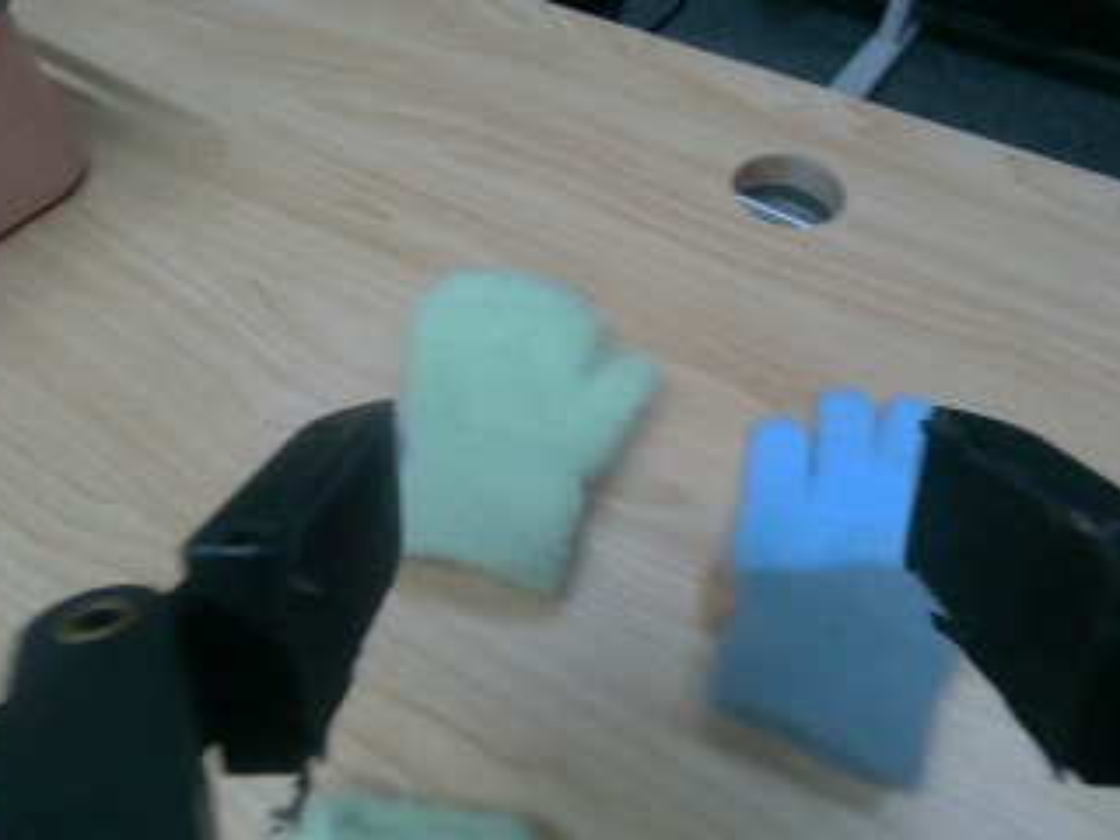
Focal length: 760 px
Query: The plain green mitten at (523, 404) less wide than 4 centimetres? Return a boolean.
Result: False
